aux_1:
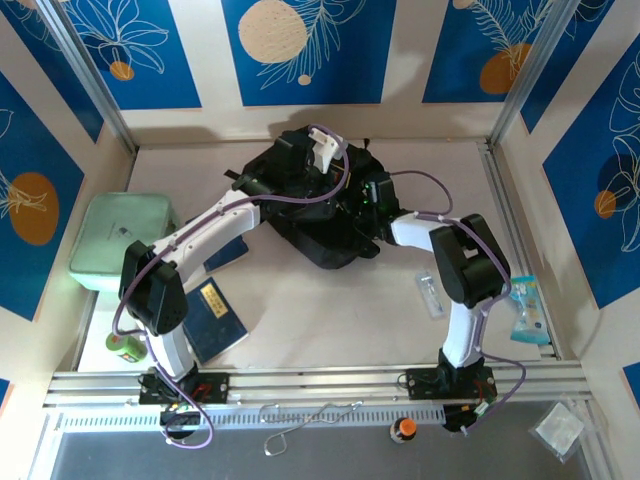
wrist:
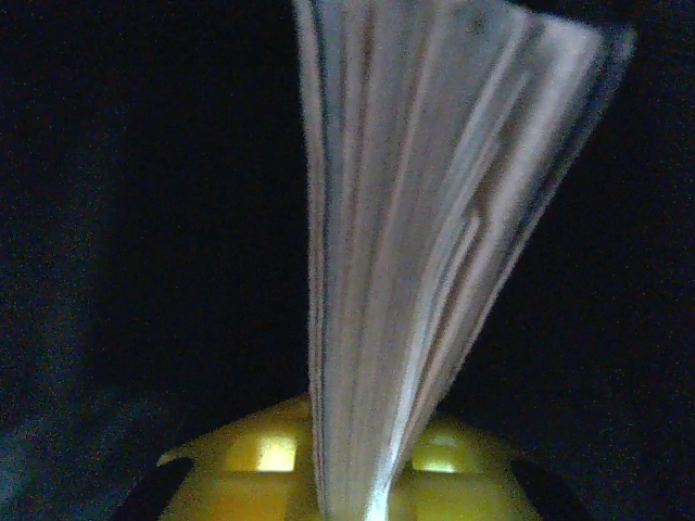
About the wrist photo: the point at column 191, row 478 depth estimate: 5.9 cm
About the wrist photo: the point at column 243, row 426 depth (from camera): 7.5 cm
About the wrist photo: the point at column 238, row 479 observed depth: 6.1 cm
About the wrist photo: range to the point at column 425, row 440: 7.1 cm
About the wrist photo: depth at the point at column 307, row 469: 6.2 cm
